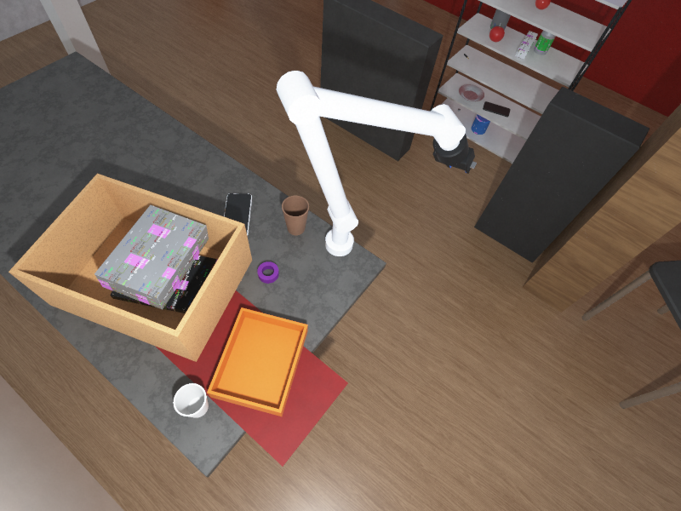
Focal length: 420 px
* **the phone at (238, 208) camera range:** 1.22 m.
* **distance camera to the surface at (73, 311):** 0.99 m.
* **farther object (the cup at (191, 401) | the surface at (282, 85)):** The cup at (191, 401).
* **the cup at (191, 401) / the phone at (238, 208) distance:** 0.54 m.
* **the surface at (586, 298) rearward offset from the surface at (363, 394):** 0.30 m.
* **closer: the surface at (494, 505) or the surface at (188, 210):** The surface at (188, 210).
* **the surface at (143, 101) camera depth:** 1.43 m.
